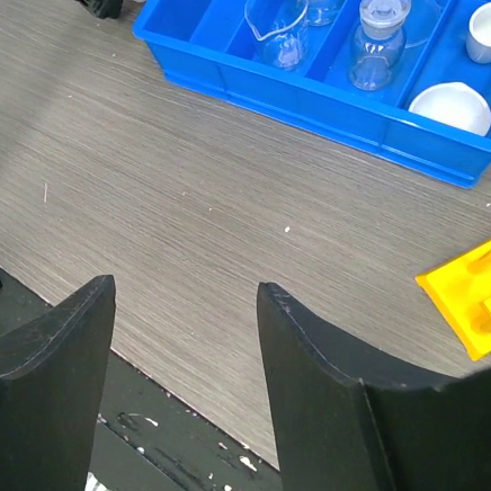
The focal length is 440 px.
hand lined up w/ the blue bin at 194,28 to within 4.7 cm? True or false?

False.

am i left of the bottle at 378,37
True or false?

True.

